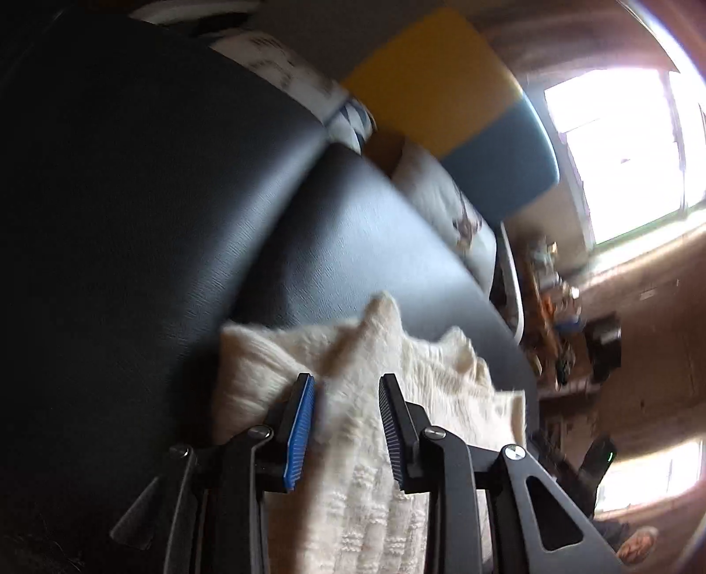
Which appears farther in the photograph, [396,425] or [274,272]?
[274,272]

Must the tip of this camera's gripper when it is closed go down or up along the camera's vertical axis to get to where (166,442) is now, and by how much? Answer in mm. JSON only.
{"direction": "down", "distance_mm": 28}

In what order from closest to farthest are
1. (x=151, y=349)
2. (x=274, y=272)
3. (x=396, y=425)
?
(x=396, y=425) < (x=151, y=349) < (x=274, y=272)

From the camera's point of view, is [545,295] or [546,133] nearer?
[546,133]

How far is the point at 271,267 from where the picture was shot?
16.7cm

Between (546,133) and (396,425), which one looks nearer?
(396,425)

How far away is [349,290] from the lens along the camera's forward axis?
0.208 m

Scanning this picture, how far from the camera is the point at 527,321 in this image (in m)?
1.039

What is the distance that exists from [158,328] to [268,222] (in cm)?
10.1

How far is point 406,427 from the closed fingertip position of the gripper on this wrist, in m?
0.051

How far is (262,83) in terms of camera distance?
0.687ft

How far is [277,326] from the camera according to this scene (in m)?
0.159

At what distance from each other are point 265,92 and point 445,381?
1.112 ft

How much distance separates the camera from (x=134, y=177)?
4.40 inches

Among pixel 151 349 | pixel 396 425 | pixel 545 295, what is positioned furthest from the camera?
pixel 545 295

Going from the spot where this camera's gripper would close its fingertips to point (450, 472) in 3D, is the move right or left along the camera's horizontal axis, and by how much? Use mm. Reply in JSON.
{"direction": "right", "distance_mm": 28}

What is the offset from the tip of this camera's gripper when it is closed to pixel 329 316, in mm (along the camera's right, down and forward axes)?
(-12, -29, 57)

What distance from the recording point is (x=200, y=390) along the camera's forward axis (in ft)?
0.383

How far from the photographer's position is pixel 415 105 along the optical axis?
0.584 meters

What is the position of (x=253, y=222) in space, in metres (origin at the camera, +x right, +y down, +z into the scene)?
(-0.061, -0.057, 0.166)

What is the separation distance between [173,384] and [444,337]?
0.254 meters

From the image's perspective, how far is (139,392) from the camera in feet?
0.312

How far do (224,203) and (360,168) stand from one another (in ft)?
0.576

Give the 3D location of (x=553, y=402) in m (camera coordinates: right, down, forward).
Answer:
(2.025, 0.915, 1.996)

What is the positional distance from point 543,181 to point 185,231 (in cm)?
105.9

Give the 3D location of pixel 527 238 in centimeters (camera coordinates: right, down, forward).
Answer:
(95.4, -37.2, 118.0)

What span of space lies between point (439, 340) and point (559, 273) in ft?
5.386
